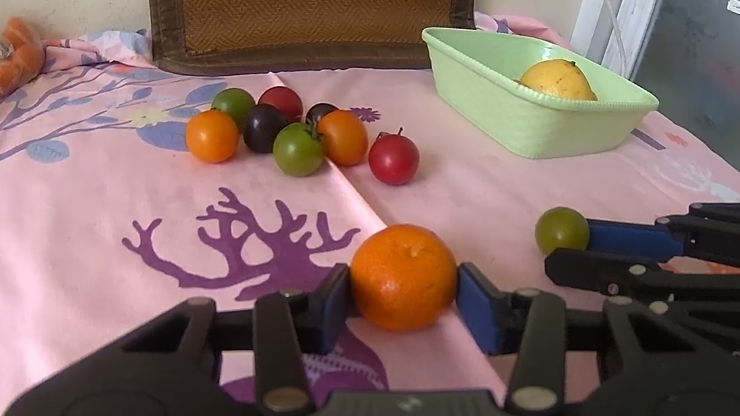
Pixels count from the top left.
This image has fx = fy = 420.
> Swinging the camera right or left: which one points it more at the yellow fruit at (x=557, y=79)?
right
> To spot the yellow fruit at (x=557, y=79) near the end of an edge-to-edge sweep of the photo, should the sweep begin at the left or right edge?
left
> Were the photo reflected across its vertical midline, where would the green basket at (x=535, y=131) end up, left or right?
left
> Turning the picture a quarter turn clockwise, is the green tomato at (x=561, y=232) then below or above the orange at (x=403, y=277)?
below
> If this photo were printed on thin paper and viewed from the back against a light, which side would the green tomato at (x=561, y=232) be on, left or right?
left
